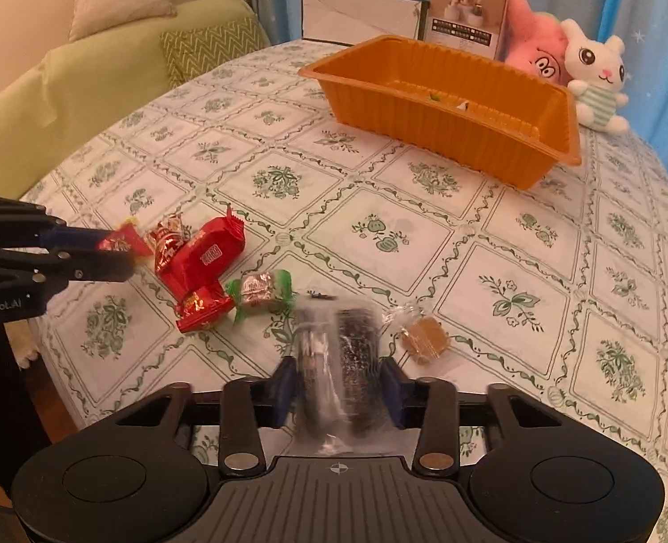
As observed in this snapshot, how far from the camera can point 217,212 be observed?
0.248 metres

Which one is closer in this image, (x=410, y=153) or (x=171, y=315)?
(x=171, y=315)

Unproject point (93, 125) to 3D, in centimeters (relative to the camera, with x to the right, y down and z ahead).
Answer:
(-91.8, -56.9, 93.2)

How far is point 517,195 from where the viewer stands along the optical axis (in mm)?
261

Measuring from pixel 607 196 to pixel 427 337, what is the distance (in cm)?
30.1

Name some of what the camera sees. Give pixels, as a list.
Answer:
- clear packet (340, 356)

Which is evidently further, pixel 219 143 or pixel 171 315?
pixel 219 143

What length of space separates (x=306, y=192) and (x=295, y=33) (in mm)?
1323

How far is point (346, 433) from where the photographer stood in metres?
0.116

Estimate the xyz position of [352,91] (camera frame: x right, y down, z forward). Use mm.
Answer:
(16, -168, 278)

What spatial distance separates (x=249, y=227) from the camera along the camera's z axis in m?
0.235

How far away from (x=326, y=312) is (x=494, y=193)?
8.17 inches

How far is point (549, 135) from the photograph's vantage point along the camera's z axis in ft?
0.944

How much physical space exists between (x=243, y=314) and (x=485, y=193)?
0.711 feet

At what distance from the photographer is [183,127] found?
0.346m

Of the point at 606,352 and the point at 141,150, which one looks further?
the point at 141,150

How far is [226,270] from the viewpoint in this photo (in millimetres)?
210

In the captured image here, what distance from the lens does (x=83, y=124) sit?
90.1cm
